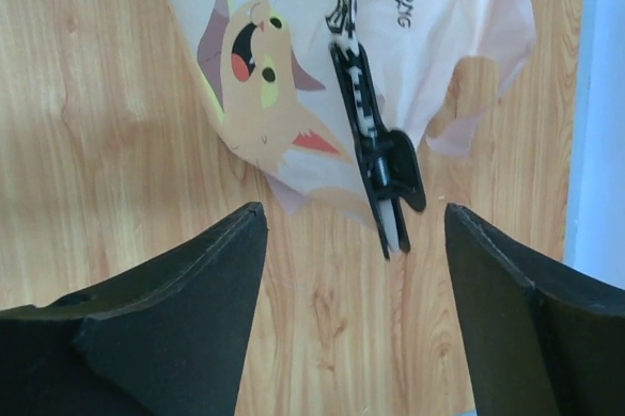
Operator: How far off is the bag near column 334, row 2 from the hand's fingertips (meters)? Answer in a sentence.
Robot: The gap is 0.09 meters.
